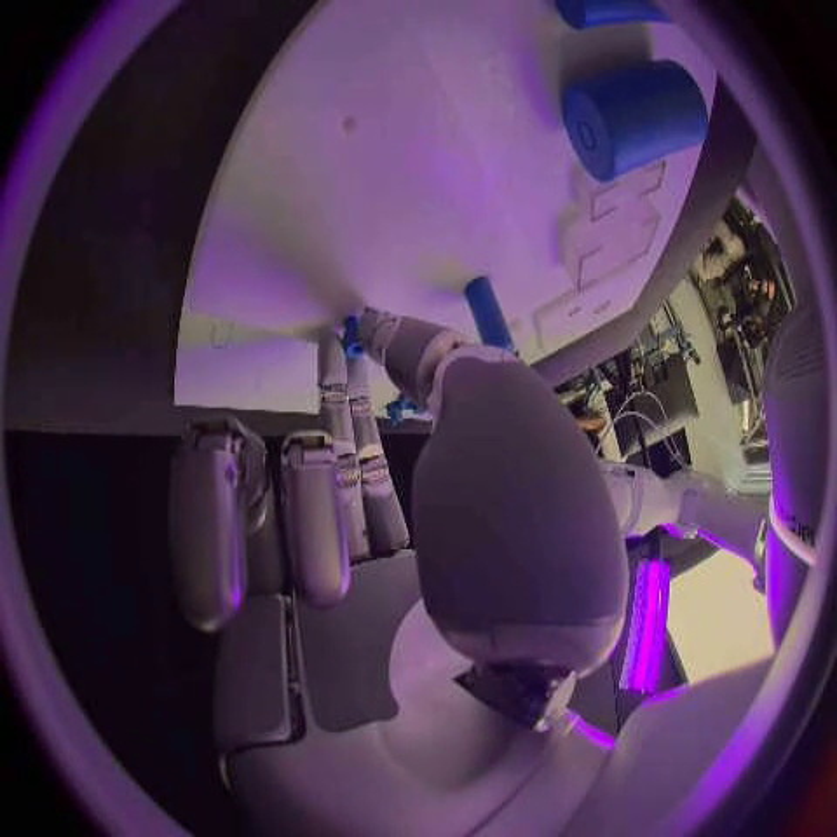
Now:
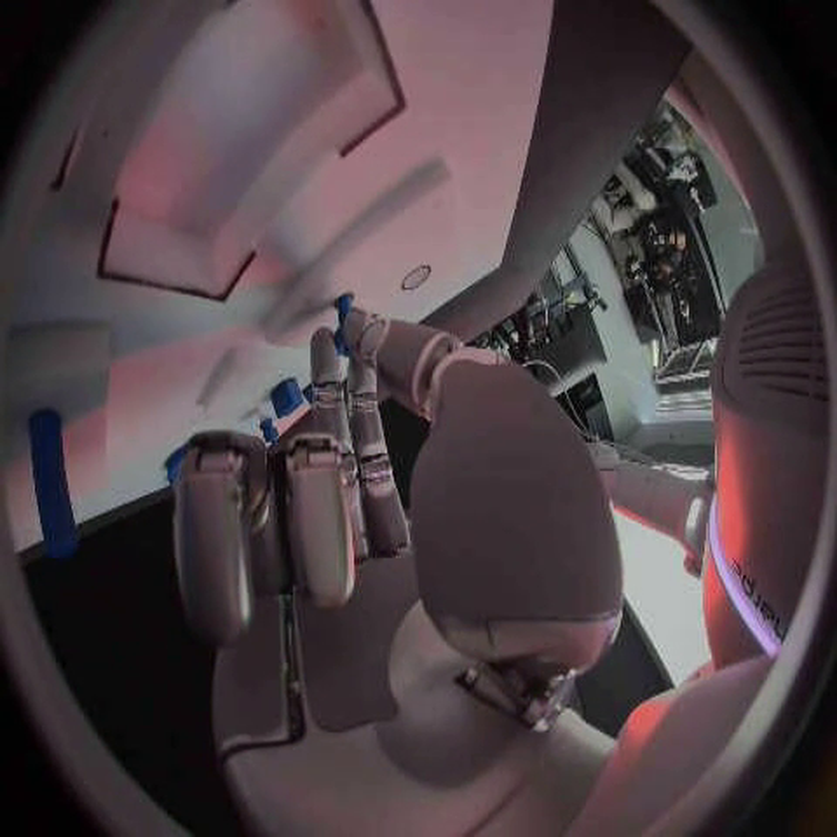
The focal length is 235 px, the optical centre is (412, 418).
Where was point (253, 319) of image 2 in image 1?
[545, 305]
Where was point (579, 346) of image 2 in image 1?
[673, 398]
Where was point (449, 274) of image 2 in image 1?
[608, 311]
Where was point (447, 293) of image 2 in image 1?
[600, 324]
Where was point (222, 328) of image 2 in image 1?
[535, 303]
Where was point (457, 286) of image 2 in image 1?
[606, 320]
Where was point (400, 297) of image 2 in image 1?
[586, 319]
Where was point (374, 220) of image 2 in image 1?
[606, 277]
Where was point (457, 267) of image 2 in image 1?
[613, 307]
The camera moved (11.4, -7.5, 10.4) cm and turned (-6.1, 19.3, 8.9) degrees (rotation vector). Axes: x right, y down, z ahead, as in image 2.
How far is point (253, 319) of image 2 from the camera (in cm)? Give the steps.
Match in image 1: (545, 305)
Lens distortion: too large to triangulate
Estimated depth ≈ 9.3 cm
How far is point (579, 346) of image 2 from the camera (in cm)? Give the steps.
Match in image 1: (673, 398)
Lens distortion: too large to triangulate
Estimated depth ≈ 123.2 cm
